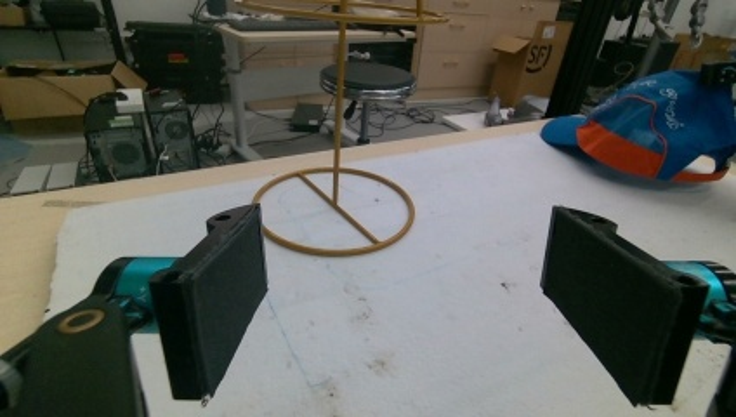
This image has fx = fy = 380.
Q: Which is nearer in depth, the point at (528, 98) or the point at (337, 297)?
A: the point at (337, 297)
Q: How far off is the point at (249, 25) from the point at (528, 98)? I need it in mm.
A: around 2199 millimeters
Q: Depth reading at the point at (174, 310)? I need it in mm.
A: around 65 millimeters
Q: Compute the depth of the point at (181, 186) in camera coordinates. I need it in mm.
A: around 415 millimeters
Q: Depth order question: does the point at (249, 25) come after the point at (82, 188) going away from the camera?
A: yes
